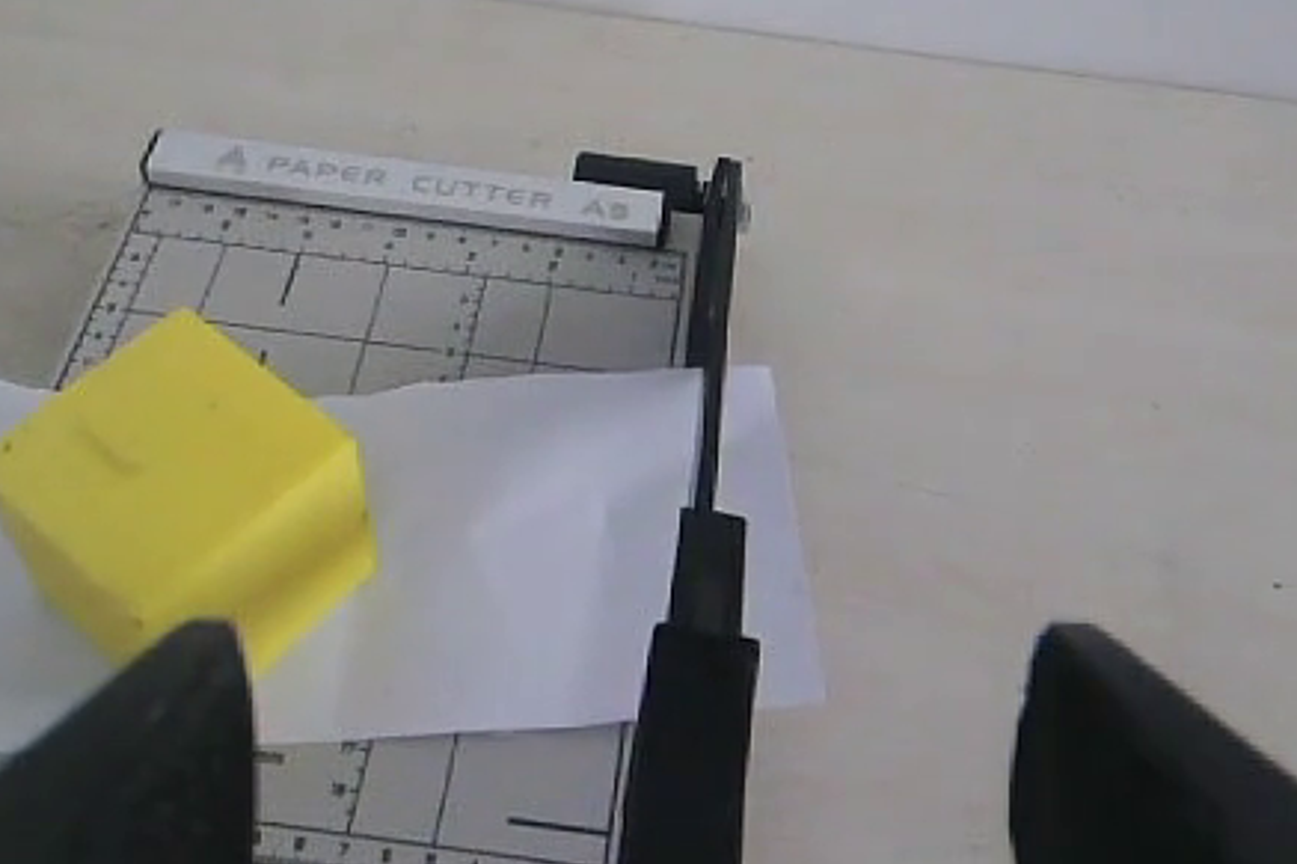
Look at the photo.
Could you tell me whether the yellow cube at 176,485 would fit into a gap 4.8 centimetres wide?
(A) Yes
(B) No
(B)
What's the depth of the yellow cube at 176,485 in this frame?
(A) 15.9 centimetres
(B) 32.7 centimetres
(B)
